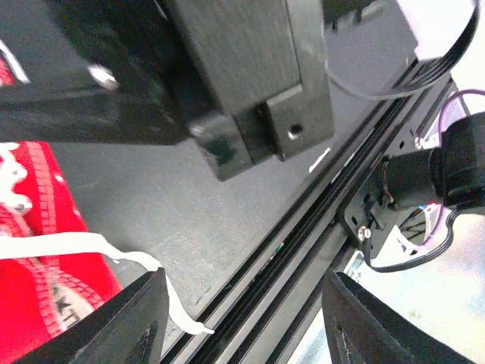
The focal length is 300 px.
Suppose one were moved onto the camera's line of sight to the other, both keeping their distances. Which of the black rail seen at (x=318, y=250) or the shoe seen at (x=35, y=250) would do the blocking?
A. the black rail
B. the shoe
B.
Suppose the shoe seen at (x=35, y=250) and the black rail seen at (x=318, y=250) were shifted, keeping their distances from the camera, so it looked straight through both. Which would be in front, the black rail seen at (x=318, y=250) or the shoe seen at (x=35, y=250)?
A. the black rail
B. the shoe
B.
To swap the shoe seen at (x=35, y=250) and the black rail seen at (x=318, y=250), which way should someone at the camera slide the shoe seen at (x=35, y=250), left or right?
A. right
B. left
A.
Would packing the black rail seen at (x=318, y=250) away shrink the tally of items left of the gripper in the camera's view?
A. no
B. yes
A.
